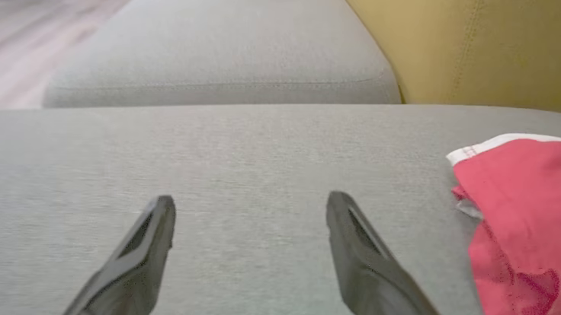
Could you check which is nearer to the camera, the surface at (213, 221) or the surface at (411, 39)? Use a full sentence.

Between the surface at (213, 221) and the surface at (411, 39), the one more in the foreground is the surface at (213, 221).

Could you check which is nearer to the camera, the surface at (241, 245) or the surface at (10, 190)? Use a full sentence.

Between the surface at (241, 245) and the surface at (10, 190), the one more in the foreground is the surface at (241, 245).

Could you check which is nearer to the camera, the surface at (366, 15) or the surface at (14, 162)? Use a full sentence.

Between the surface at (366, 15) and the surface at (14, 162), the one more in the foreground is the surface at (14, 162).

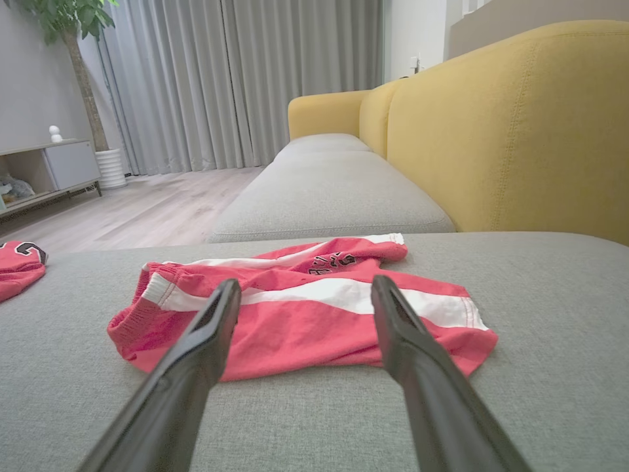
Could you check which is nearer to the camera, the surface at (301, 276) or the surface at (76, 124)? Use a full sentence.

Between the surface at (301, 276) and the surface at (76, 124), the one more in the foreground is the surface at (301, 276).

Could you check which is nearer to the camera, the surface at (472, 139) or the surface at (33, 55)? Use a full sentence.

Between the surface at (472, 139) and the surface at (33, 55), the one more in the foreground is the surface at (472, 139).

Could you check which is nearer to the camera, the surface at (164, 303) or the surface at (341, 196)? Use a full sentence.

Between the surface at (164, 303) and the surface at (341, 196), the one more in the foreground is the surface at (164, 303).

